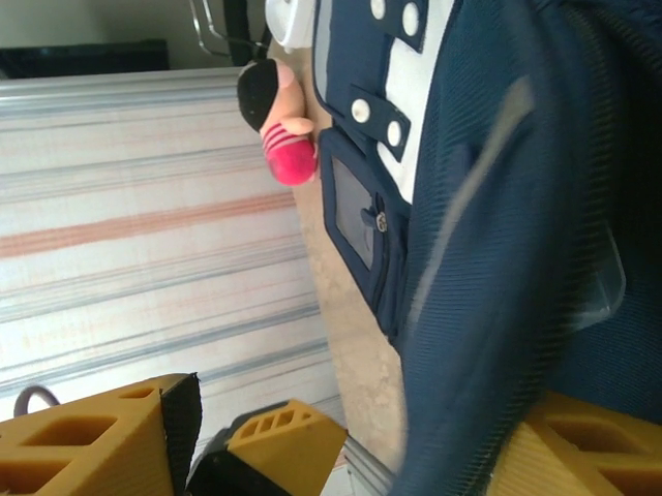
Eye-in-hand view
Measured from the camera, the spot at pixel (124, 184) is 27.6 inches away.
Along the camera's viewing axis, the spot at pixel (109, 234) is 27.2 inches out.
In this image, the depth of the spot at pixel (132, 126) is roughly 27.9 inches.
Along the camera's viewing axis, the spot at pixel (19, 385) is 25.0 inches out.
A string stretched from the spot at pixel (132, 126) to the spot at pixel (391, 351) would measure 23.0 inches.
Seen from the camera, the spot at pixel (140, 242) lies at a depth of 27.8 inches.
